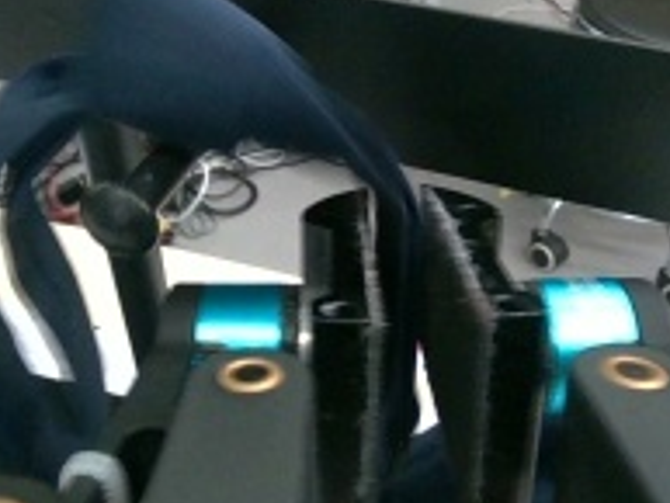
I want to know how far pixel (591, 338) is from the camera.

About 0.076 m.

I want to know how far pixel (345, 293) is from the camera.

About 0.085 m.

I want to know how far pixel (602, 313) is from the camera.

About 0.078 m.

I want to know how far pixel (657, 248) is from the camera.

About 1.367 m.

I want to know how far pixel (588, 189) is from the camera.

About 0.104 m.

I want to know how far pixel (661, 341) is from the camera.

About 0.076 m.

